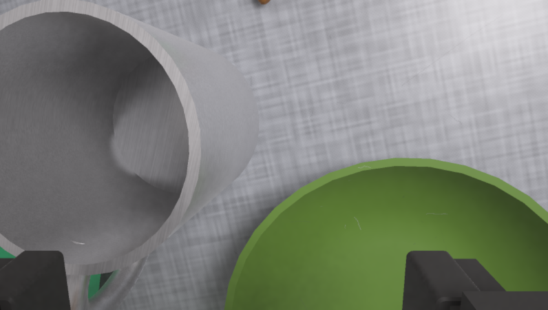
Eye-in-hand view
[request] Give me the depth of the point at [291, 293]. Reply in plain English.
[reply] 191 mm.
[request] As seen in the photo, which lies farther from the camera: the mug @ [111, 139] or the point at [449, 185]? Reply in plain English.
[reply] The mug @ [111, 139] is the more distant one.
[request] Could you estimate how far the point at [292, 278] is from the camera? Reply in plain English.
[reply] The depth is 190 mm.
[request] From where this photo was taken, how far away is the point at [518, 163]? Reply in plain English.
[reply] I'd say 179 mm.
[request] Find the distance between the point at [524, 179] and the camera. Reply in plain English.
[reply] Looks like 180 mm.
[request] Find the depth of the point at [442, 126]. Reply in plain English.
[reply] Roughly 181 mm.
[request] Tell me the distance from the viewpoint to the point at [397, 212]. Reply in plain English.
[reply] I'd say 181 mm.
